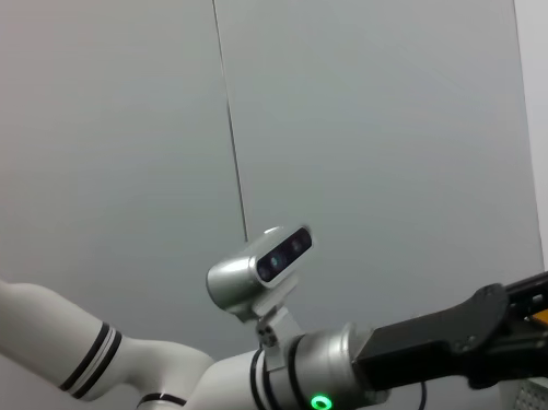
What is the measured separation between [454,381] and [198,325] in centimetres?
34.2

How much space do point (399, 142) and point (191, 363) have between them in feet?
1.462

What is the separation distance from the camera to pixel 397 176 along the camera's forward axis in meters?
0.861

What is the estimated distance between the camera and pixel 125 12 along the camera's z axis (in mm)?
830

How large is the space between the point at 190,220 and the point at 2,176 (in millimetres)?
228

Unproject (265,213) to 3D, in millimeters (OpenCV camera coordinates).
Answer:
(-11, 11, 845)

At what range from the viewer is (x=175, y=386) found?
0.530m

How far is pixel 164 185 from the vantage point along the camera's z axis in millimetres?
835

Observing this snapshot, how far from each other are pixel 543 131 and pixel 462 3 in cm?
19.6

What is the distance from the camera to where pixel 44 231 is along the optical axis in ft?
2.683

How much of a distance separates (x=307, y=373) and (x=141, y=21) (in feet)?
1.748

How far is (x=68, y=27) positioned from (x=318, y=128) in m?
0.329

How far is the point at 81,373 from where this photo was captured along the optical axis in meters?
0.517

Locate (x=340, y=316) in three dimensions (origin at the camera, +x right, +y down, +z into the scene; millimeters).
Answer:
(86, 144, 850)

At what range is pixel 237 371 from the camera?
0.513m

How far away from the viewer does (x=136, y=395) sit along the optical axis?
808mm

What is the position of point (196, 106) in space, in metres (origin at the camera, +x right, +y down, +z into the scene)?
(-0.097, -0.124, 0.839)

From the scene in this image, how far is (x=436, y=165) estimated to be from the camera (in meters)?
0.865
